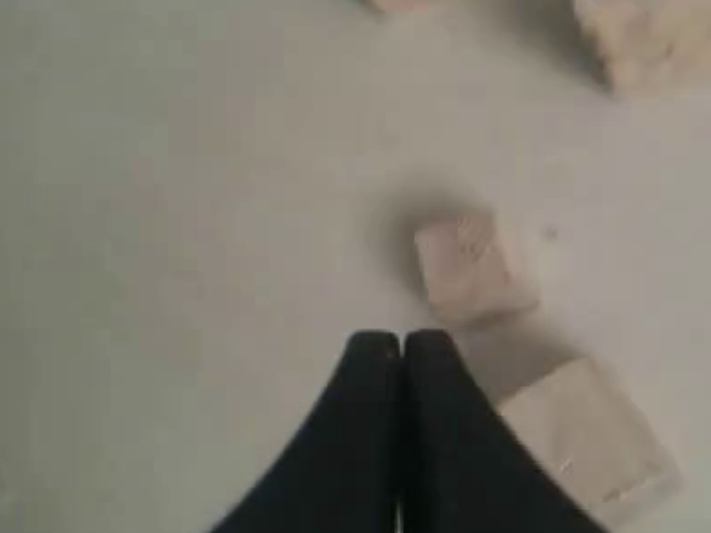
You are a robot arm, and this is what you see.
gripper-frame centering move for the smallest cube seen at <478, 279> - 3.7 cm to the right, 11.1 cm down
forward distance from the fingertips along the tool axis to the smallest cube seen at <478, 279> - 23.3 cm
